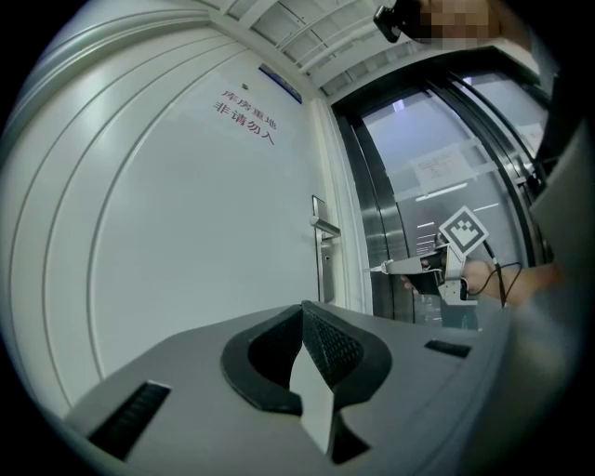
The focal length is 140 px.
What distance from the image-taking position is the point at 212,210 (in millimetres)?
208

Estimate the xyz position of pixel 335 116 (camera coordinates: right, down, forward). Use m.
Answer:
(0.328, -1.106, 1.040)

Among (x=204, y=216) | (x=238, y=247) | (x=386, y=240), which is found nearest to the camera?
(x=204, y=216)

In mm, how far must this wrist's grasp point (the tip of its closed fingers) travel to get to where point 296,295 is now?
210

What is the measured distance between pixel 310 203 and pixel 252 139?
242mm

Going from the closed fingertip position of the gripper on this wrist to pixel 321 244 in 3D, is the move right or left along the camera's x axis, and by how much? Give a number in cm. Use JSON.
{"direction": "right", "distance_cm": 5.5}

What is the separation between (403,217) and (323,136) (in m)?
0.618

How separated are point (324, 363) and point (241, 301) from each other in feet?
0.587

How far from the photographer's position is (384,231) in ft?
2.417

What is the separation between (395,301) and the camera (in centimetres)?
61.3

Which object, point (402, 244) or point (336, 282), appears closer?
point (336, 282)

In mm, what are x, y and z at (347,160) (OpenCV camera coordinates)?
(305, -487, 808)

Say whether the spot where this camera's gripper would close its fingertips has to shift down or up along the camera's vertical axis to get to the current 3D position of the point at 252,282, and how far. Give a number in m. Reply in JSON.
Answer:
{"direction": "down", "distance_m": 0.028}

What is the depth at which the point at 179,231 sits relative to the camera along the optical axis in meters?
0.165

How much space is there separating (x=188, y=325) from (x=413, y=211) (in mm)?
974

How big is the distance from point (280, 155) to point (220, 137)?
6.83 inches

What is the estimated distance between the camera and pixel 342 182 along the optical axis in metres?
0.552

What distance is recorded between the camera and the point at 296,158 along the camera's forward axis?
0.424 m

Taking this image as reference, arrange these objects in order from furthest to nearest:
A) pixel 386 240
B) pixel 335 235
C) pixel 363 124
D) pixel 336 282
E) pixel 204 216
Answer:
pixel 363 124
pixel 386 240
pixel 336 282
pixel 335 235
pixel 204 216

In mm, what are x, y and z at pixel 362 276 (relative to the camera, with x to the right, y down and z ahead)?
(222, 144, 464)

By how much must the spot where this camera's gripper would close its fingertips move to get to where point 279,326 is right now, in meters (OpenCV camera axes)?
(-0.020, 0.001, -0.035)

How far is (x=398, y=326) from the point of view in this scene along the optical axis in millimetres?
62

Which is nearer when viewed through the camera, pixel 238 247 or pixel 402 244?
pixel 238 247

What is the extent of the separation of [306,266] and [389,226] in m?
0.641

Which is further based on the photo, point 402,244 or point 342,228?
point 402,244

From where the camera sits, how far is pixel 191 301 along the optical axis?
0.157 meters

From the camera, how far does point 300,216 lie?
0.378 meters
